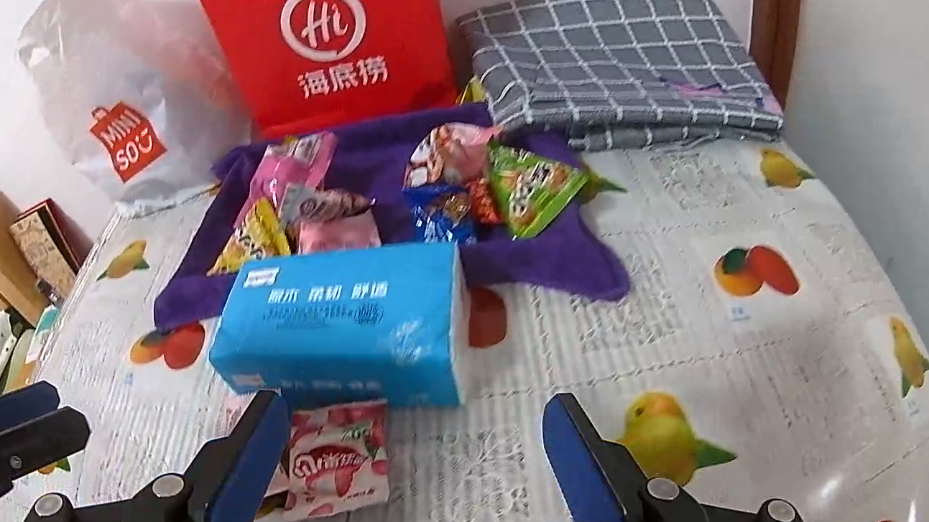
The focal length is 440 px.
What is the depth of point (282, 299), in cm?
26.5
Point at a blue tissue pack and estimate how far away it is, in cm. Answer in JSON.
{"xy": [360, 325], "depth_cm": 24.0}
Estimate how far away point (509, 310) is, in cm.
29.8
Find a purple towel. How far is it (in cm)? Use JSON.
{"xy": [563, 257], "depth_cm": 28.6}
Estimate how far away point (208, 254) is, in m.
0.373
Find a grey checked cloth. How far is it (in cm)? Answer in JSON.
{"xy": [643, 65], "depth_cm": 39.5}
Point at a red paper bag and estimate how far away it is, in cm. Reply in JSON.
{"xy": [324, 14], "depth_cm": 35.9}
